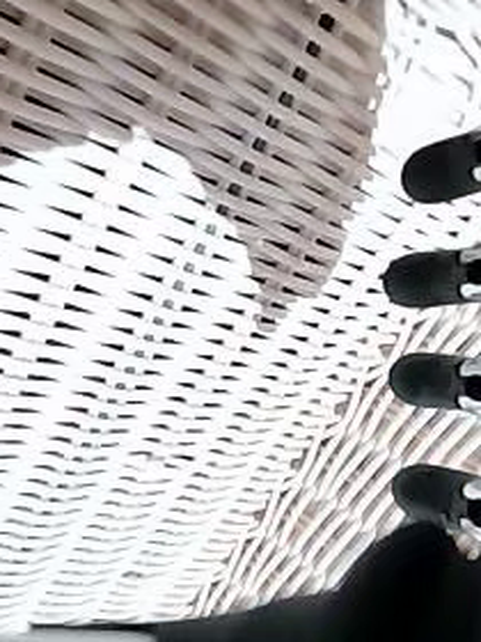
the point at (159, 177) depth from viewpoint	17.8 cm
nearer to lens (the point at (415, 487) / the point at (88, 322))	the point at (415, 487)
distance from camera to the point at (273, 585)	27.6 cm
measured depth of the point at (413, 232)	23.5 cm
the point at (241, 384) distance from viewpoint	23.8 cm
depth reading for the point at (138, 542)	26.0 cm
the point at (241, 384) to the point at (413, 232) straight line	7.5 cm
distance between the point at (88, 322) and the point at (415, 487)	9.4 cm
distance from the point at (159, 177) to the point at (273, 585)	17.0 cm
